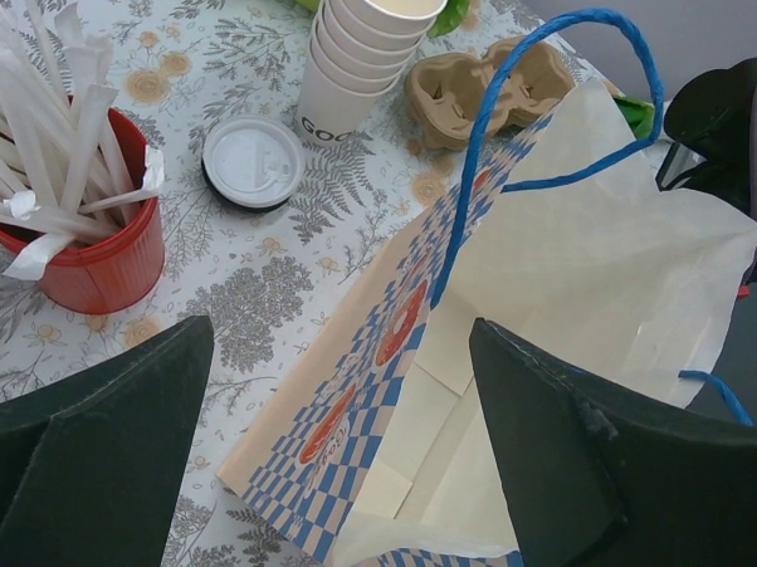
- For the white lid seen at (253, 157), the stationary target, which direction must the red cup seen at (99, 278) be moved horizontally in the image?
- Right.
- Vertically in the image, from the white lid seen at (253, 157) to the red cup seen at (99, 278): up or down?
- Down.
